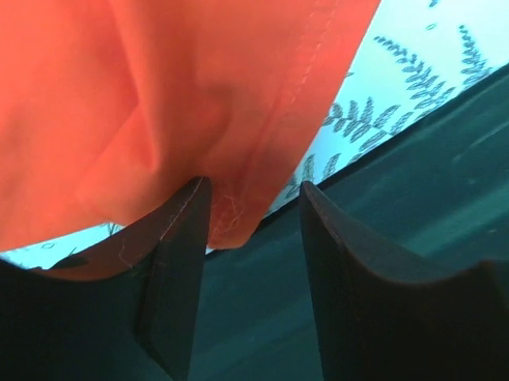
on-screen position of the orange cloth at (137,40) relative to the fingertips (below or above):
above
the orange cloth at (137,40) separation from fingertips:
6.6 cm
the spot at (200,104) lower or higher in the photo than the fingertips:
higher
